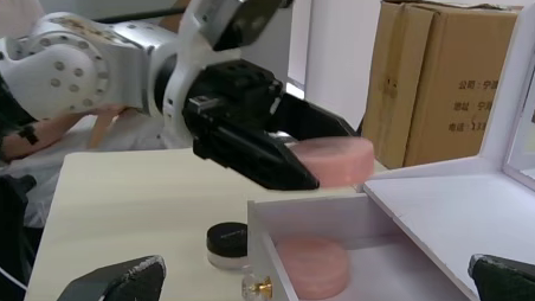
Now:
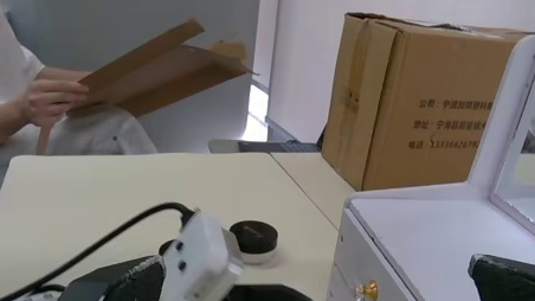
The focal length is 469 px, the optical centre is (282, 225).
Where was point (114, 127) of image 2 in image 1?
[157, 126]
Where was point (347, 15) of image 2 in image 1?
[383, 2]
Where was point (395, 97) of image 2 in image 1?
[434, 80]
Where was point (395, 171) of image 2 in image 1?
[436, 156]
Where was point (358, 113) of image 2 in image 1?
[395, 98]
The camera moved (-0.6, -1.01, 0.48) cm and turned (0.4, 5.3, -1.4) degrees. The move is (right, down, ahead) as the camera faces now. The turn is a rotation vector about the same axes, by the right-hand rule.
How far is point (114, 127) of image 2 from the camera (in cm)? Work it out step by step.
Same point in image 1: (157, 126)
Lens distortion: small
Without the rotation = (157, 126) rotated by (-0.4, -5.3, 1.4) degrees = (112, 123)
Disparity in y = 123 - 127 = -4 px, too small to triangulate
Depth by eye ≈ 99.5 cm
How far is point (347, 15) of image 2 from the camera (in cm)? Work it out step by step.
Same point in image 1: (383, 2)
Lens distortion: small
Without the rotation = (383, 2) rotated by (-0.4, -5.3, 1.4) degrees = (343, 11)
Disparity in x = 343 - 347 = -4 px, too small to triangulate
Depth by eye ≈ 69.6 cm
